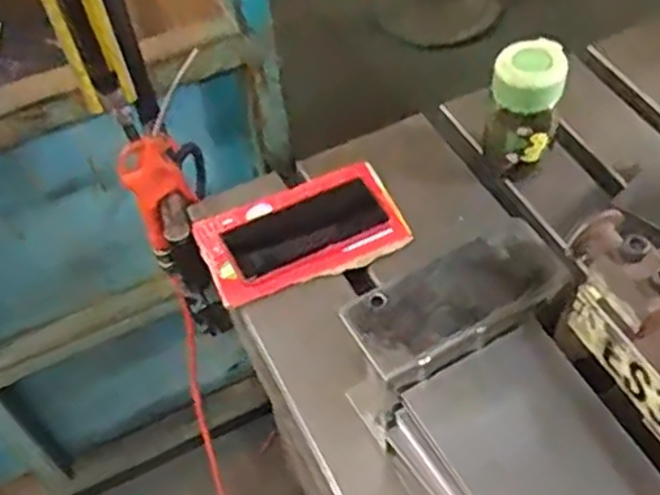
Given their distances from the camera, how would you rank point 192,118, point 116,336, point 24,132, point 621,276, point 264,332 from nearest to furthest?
point 621,276 → point 264,332 → point 24,132 → point 192,118 → point 116,336

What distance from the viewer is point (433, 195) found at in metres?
0.875

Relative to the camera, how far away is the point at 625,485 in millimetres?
515

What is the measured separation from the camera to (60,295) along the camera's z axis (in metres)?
1.218

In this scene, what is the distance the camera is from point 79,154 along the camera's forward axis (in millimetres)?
1072

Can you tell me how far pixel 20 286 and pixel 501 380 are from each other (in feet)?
2.809

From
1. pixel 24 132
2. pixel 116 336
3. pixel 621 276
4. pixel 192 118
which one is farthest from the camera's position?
pixel 116 336

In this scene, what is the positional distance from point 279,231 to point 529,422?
351 millimetres

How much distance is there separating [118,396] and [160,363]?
10.7 cm

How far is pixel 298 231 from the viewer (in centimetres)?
79.7

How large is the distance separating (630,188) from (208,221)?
42.2 cm

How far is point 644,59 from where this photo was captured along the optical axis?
951 mm

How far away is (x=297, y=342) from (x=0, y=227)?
546mm

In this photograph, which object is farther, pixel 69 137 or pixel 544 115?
pixel 69 137

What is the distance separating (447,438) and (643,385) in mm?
143

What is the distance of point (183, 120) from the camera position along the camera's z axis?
107.9 centimetres

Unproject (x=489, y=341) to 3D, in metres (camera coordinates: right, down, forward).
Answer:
(0.120, 0.072, 0.568)

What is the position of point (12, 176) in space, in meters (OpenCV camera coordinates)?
(-0.416, -0.089, 1.029)

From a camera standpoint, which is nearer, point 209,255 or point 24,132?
point 209,255

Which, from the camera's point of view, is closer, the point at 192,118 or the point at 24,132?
the point at 24,132

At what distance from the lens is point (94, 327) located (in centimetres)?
126.6

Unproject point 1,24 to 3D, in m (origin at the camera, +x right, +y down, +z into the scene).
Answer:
(-0.770, -0.515, 1.896)

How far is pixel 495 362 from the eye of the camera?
55.9cm
